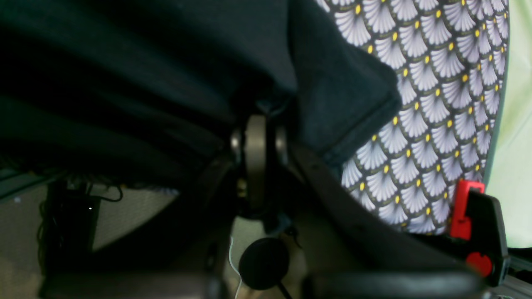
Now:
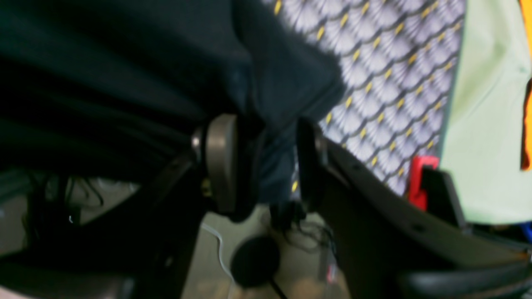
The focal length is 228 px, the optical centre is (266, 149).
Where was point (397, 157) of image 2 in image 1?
[442, 180]
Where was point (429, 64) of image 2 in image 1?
[480, 85]
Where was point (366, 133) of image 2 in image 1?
[412, 154]
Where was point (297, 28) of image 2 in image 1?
[349, 43]
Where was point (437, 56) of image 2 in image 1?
[486, 77]
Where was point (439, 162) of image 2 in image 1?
[485, 187]
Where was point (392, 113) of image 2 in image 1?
[440, 134]
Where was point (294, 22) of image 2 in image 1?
[348, 37]
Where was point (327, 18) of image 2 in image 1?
[381, 34]
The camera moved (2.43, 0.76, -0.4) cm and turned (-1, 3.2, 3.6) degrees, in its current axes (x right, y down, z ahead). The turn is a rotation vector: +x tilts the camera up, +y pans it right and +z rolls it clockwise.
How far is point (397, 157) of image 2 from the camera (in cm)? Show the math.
In image 1: (442, 180)
Lens distortion: small
Corrected for the turn = (442, 180) rotated by (1, -3.2, -3.6) degrees = (424, 165)
Shift in x = 424 - 397 = 27 px
Pixels from centre = 424 - 266 = 158 px
Depth = (focal length * move right - pixels from centre * move ahead) / shift = (228 * 2.43 - 158 * (-0.4)) / 27 = (554.04 - (-63.2)) / 27 = 617.24 / 27 = 22.9 cm
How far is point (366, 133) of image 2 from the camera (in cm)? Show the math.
In image 1: (412, 154)
Lens distortion: small
Corrected for the turn = (412, 154) rotated by (1, -3.2, -3.6) degrees = (395, 141)
Shift in x = 395 - 366 = 29 px
Pixels from centre = 395 - 266 = 129 px
Depth = (focal length * move right - pixels from centre * move ahead) / shift = (228 * 2.43 - 129 * (-0.4)) / 29 = (554.04 - (-51.6)) / 29 = 605.64 / 29 = 20.9 cm
